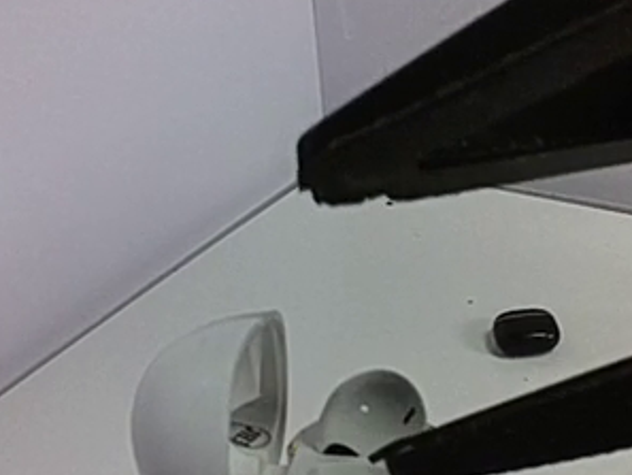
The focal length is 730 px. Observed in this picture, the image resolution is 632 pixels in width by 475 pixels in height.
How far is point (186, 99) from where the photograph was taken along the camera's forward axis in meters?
0.760

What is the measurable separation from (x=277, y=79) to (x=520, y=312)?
448 mm

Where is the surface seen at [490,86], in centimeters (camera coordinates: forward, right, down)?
(7.5, 1.9, -1.6)

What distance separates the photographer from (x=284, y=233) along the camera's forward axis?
80.8 centimetres

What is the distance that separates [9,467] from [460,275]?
1.449 ft

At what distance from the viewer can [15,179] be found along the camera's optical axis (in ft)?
1.970

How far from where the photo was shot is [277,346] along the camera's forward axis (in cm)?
10.1

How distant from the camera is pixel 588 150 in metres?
0.100

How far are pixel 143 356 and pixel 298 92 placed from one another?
0.439 metres

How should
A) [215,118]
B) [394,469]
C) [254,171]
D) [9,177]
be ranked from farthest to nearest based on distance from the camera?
[254,171]
[215,118]
[9,177]
[394,469]

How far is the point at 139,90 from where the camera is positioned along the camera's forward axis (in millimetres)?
701

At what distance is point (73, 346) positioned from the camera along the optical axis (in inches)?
25.74

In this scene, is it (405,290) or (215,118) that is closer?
(405,290)

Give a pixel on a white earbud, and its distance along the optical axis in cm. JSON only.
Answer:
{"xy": [358, 418], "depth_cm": 9.1}

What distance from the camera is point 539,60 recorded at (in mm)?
72

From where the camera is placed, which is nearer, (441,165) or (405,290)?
(441,165)

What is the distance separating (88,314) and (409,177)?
66.5 centimetres

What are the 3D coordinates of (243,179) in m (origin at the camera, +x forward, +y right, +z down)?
(0.870, -0.087, -0.069)
